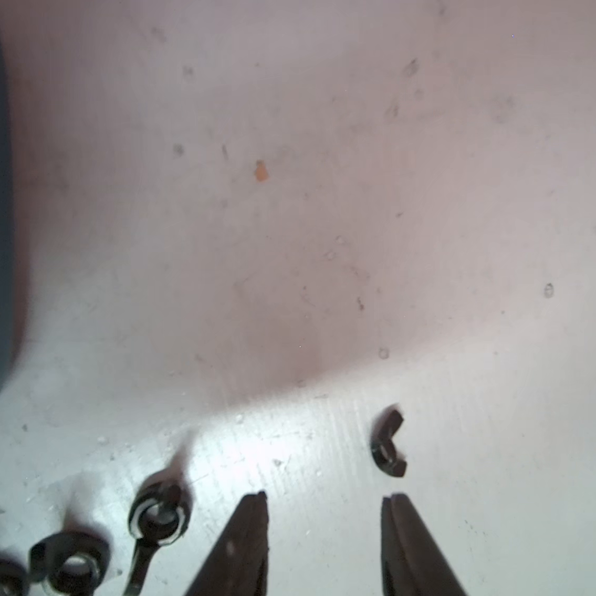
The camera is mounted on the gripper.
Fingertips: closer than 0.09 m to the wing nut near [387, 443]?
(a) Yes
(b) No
a
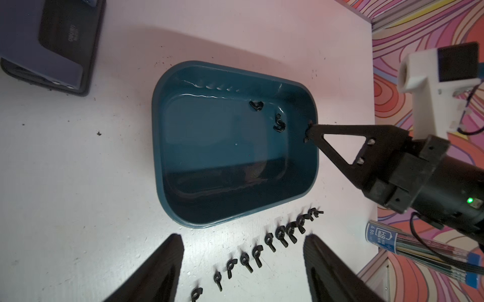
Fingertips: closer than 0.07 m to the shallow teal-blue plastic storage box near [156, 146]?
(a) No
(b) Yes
a
